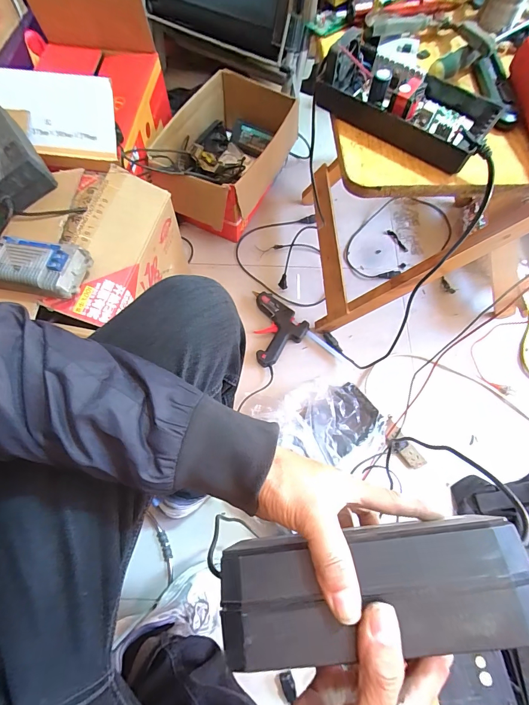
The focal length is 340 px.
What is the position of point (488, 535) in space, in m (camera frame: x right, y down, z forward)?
(0.151, 0.124, 0.232)

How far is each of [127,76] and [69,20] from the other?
0.141m

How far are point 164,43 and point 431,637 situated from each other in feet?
4.711

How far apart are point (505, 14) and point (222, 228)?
664 millimetres

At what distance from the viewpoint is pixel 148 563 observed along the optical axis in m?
0.690

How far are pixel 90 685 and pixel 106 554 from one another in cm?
9.0

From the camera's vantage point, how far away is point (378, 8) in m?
0.418

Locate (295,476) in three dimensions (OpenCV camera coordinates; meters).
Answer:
(0.024, 0.097, 0.269)

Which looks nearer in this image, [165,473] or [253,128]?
[165,473]

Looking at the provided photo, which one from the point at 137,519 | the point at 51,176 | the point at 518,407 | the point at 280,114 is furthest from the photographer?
the point at 280,114

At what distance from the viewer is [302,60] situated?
90.8 cm

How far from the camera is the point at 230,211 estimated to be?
893 millimetres

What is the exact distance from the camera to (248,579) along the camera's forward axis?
0.246m

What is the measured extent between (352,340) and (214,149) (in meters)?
0.721

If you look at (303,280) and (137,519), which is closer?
(137,519)

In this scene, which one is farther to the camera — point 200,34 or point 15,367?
point 200,34

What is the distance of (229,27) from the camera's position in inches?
33.61

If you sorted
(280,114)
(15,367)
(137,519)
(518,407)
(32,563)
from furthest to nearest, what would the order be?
1. (280,114)
2. (518,407)
3. (137,519)
4. (32,563)
5. (15,367)

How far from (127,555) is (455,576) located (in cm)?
27.5

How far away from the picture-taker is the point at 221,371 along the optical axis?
0.367 metres

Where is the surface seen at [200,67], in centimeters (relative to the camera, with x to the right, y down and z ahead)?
(-21.6, -95.4, 115.1)

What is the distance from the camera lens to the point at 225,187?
32.15 inches

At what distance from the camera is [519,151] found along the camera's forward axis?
37.1 centimetres
